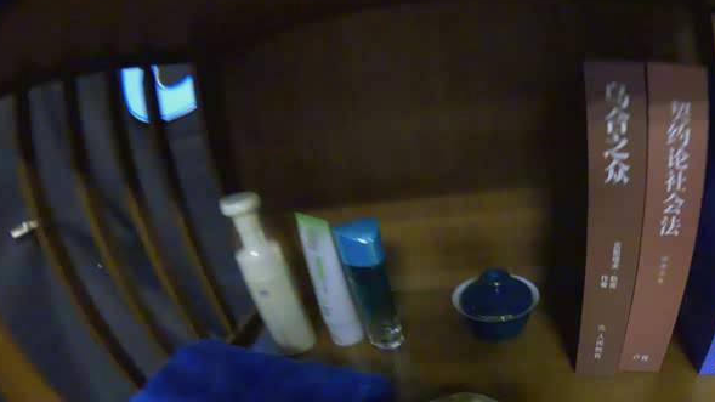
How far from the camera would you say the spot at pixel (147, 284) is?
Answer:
It's roughly 100.1 cm from the lens.
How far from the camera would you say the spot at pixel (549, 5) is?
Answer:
It's roughly 31.0 cm from the lens.
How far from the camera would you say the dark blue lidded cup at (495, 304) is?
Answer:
It's roughly 30.3 cm from the lens.
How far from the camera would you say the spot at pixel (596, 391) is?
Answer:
It's roughly 22.2 cm from the lens.
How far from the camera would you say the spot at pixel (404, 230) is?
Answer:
It's roughly 43.3 cm from the lens.
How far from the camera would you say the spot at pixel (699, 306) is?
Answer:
It's roughly 20.9 cm from the lens.
